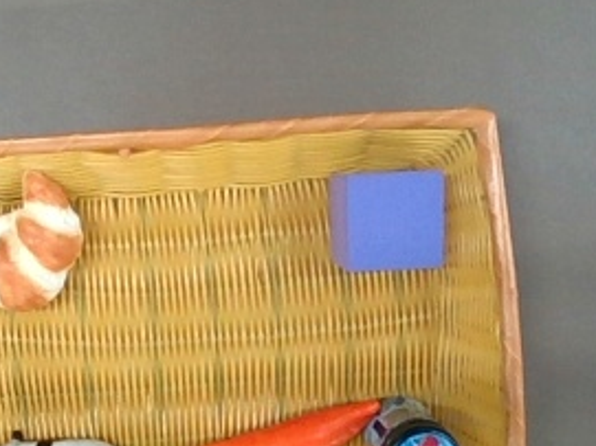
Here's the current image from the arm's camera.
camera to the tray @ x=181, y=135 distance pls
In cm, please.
53.0
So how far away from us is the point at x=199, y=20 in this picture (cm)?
59.1
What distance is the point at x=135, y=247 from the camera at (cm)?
58.4
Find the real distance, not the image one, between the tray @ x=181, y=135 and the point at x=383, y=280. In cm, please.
17.7
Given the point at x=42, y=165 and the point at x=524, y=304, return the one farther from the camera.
point at x=524, y=304
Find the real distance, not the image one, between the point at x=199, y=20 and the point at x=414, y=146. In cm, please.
16.9
